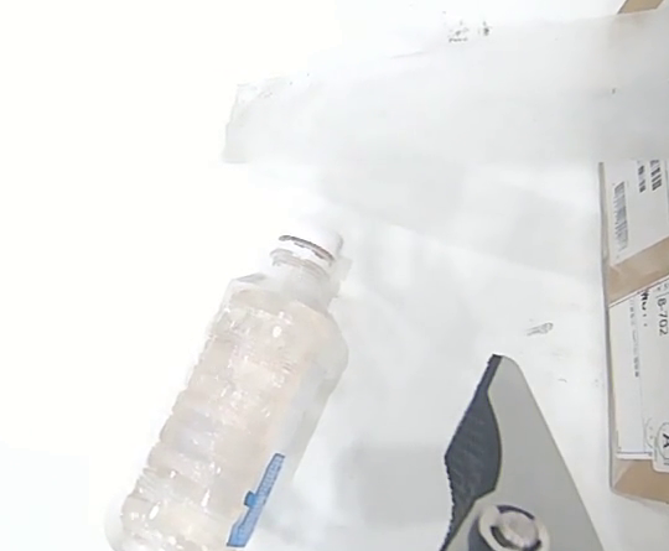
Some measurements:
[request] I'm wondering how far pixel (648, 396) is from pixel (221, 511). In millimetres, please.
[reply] 196 mm
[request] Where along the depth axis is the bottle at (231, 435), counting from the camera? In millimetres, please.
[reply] 253 mm
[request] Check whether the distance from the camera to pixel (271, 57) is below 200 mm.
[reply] no
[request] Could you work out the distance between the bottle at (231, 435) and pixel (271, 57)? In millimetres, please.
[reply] 225 mm
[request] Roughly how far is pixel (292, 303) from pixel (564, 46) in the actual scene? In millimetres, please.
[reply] 219 mm
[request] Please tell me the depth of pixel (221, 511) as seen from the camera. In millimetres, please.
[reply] 249 mm
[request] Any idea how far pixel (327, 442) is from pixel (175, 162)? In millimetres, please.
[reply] 180 mm
